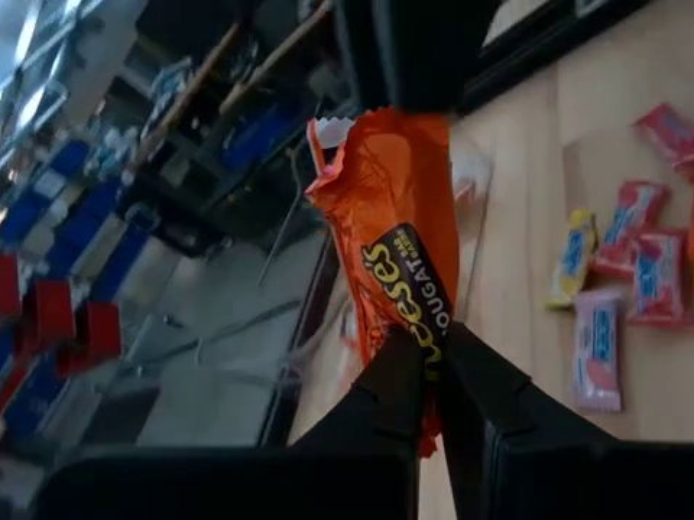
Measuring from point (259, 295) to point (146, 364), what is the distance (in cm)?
138.7

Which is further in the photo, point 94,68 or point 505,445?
point 94,68

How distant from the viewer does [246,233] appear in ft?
10.101

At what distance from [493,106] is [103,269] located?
4428 millimetres

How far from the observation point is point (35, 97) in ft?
13.863

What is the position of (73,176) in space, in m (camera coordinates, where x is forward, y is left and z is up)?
(4.257, 2.410, 0.733)

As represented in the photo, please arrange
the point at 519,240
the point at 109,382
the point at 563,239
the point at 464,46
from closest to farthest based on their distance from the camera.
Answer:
1. the point at 464,46
2. the point at 563,239
3. the point at 519,240
4. the point at 109,382

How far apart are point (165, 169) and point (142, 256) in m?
1.185

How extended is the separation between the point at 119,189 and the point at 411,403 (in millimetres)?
3936

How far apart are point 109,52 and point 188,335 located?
9.156 ft

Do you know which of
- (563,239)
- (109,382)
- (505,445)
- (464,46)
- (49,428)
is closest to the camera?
(505,445)

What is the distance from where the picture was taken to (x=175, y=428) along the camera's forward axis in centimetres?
277.4

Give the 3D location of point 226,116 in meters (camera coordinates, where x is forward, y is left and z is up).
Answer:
(3.266, 0.822, 0.986)

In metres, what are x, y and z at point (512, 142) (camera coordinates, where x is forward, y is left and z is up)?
(0.382, -0.138, 0.098)

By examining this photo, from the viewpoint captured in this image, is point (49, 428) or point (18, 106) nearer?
point (49, 428)

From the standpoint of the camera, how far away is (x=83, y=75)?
170.58 inches

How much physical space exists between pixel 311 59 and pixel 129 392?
2932 mm

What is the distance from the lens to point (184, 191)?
3.578 m

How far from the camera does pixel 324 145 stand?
0.109 metres

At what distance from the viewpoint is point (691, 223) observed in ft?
0.706

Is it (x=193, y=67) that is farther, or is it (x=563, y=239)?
(x=193, y=67)

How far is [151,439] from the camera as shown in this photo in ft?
9.694

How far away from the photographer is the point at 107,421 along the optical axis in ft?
12.445
